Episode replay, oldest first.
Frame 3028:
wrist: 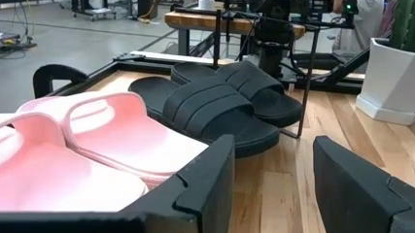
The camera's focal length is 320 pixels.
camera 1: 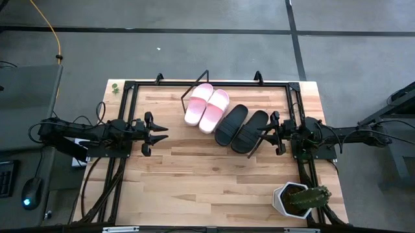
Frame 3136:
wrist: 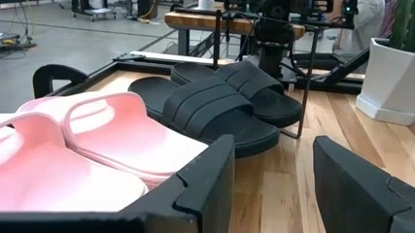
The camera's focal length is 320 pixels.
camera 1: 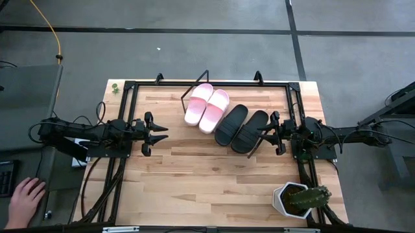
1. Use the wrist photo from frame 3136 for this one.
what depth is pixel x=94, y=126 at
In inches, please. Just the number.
13.7
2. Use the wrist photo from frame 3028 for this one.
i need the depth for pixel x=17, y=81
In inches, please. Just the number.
127.8
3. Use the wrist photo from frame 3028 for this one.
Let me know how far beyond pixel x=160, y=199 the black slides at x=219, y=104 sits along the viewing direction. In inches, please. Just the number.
12.2
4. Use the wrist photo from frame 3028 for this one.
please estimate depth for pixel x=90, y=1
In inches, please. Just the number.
239.1
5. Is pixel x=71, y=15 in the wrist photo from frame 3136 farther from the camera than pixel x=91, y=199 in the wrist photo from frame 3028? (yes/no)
yes
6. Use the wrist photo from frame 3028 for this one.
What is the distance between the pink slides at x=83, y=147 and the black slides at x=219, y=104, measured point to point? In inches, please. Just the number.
5.9
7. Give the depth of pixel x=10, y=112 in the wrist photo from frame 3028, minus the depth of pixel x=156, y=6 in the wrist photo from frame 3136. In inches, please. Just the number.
-130.9
